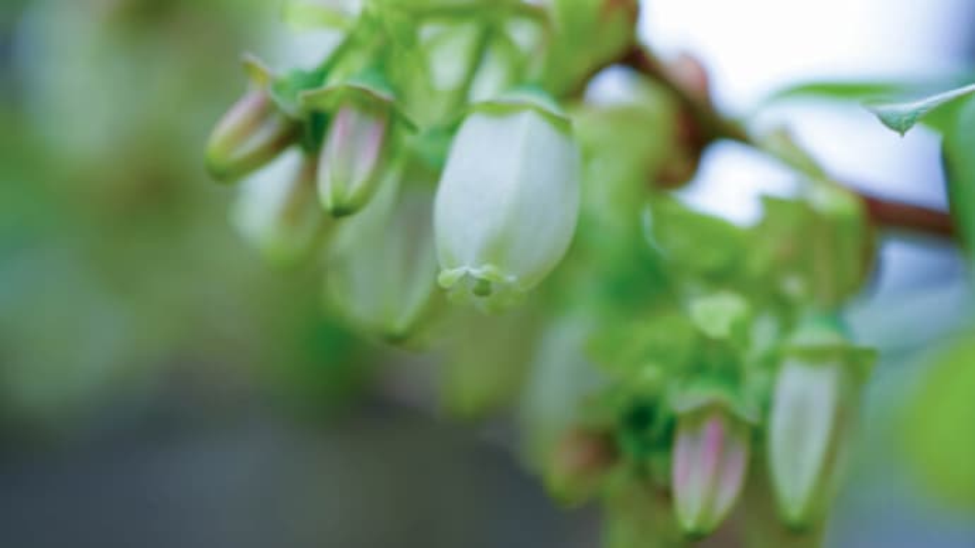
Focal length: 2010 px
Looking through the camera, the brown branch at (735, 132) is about 104 millimetres away.
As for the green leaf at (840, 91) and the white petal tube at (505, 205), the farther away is the green leaf.
